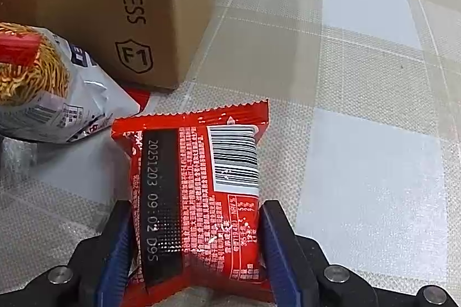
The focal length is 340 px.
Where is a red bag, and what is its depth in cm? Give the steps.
Position in the image: (195, 165)
Endpoints: (133, 210), (258, 204)
Span in pixels = √((258 − 133)² + (210 − 204)²) = 125 px
Actual span ≈ 4.1 cm
Distance from the camera = focal length × actual span ÷ span in pixels = 340 × 4.1 ÷ 125 = 11.2 cm
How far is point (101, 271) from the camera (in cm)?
7.9
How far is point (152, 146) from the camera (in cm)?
12.3
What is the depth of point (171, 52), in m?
0.16
